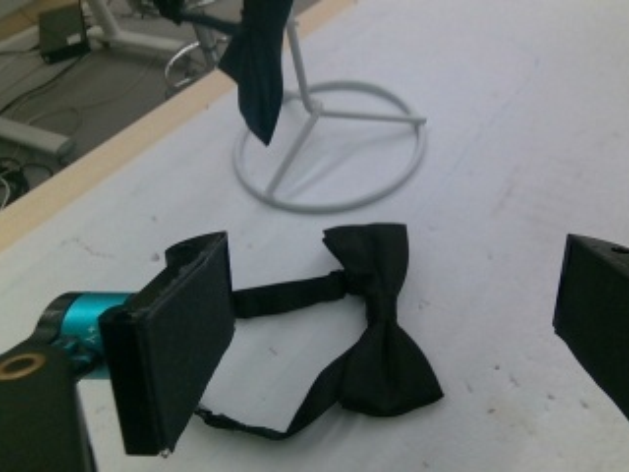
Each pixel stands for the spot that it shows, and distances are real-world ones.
Input: Let me check the distance from the spot at pixel [616, 236] to the spot at pixel [205, 286]. No need to be exact. Reply in plain English.
Output: The direct distance between the spot at pixel [616, 236] and the spot at pixel [205, 286] works out to 23 centimetres.
Input: Next: the spot at pixel [132, 172] or the spot at pixel [616, 236], which is closer to the camera? Reply in plain English.
Output: The nearer to the camera, of the spot at pixel [132, 172] and the spot at pixel [616, 236], is the spot at pixel [616, 236].
Input: Is the spot at pixel [517, 351] or the spot at pixel [565, 91] the nearer one? Reply in plain English.
Output: Of the spot at pixel [517, 351] and the spot at pixel [565, 91], nearest the camera position is the spot at pixel [517, 351].
Input: Do you think the spot at pixel [109, 254] or the spot at pixel [478, 345] is closer to the camera? Reply in plain English.
Output: Checking the spot at pixel [109, 254] against the spot at pixel [478, 345], the one with less depth is the spot at pixel [478, 345].
Input: How far is the spot at pixel [517, 351] to the spot at pixel [565, 91]? No need to be exact. Reply in plain English.
Output: Between the spot at pixel [517, 351] and the spot at pixel [565, 91], the distance is 22 centimetres.
Input: Depth estimate for the spot at pixel [205, 286], please. No need to be exact. Reply in plain English.
Output: Measured from the camera, the spot at pixel [205, 286] is 9 centimetres away.
